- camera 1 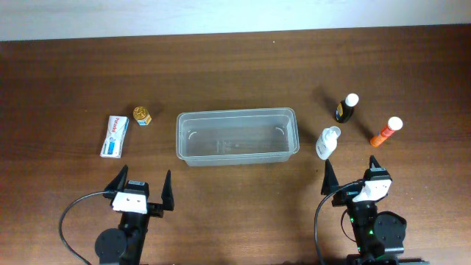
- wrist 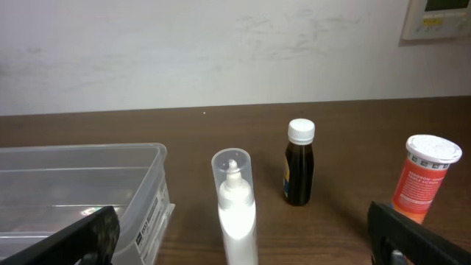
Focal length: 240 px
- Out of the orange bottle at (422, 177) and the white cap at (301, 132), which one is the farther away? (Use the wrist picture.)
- the white cap
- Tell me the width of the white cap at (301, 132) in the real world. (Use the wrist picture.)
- 0.030 m
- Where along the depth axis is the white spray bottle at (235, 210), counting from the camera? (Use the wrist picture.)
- 0.185 m
